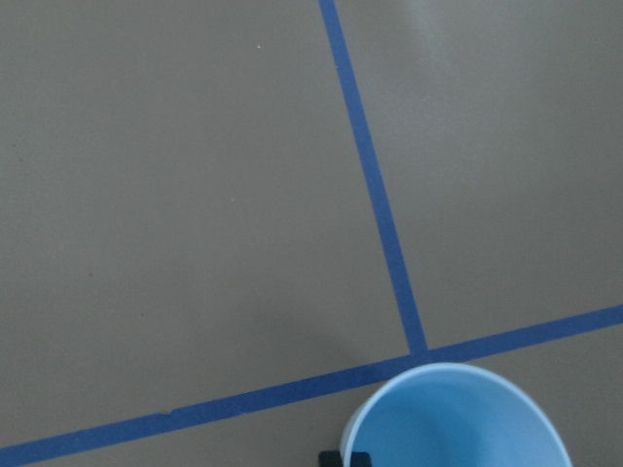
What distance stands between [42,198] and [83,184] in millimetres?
24

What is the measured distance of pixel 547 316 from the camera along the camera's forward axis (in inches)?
9.98

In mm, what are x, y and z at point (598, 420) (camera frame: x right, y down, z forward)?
(153, 99, 240)

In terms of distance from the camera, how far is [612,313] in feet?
0.840

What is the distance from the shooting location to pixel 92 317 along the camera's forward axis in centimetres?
24.0

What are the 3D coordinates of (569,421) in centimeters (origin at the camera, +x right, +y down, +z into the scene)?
(13.7, 9.9, 23.9)

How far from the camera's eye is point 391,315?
0.817 feet

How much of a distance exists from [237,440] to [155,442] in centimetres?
4.1

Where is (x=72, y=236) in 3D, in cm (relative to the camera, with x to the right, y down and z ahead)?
(-13.3, 0.1, 25.1)

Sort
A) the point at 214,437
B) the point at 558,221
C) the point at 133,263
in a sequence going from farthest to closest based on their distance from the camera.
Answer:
the point at 558,221
the point at 133,263
the point at 214,437

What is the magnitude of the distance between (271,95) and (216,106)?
0.034 m

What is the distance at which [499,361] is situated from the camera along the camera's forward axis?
24.5 centimetres

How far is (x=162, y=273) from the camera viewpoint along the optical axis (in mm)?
249

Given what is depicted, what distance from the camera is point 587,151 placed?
284 millimetres

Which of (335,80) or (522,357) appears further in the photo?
(335,80)

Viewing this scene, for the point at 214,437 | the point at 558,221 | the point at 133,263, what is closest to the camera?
the point at 214,437

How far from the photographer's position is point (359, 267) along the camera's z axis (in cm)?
25.6

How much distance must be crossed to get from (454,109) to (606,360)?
0.170 metres

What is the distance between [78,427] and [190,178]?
0.469 ft

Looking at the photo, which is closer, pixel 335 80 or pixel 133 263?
pixel 133 263

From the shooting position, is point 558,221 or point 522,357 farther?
point 558,221

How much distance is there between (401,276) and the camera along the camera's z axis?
255 mm

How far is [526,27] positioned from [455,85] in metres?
0.072
